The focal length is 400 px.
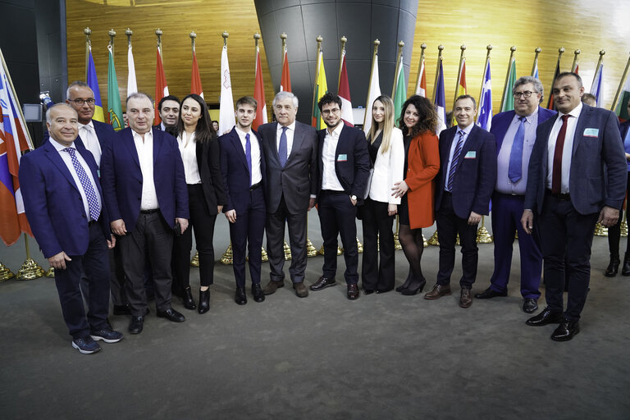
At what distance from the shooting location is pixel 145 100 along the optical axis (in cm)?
262

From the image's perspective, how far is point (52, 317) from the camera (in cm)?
304

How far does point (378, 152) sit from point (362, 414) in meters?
1.99

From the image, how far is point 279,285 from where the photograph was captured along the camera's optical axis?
11.7ft

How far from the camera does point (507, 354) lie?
2.38m

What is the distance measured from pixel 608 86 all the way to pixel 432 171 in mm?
11621

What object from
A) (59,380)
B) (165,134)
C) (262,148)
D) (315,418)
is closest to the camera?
(315,418)

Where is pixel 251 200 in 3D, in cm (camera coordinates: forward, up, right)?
(317, 7, -50)

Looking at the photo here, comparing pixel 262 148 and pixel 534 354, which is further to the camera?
pixel 262 148

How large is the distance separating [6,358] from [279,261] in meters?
1.93

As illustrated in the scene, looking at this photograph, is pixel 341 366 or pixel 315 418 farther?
pixel 341 366

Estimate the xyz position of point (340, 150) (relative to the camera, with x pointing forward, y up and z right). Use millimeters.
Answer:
(3201, 471, 198)

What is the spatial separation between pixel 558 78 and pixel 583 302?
141cm

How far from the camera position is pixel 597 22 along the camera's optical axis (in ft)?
35.3

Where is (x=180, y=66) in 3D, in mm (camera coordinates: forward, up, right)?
(11188, 3982, -3733)

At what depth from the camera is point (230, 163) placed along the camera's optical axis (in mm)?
3057

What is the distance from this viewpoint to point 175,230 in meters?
2.82

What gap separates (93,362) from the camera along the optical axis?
234 centimetres

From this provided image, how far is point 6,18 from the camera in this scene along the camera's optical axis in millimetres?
6098

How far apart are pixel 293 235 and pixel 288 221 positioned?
0.43 feet

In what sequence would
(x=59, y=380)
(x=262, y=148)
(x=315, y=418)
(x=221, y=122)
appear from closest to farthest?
(x=315, y=418)
(x=59, y=380)
(x=262, y=148)
(x=221, y=122)

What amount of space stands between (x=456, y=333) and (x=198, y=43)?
10.5m

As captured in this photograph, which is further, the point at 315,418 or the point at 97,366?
the point at 97,366
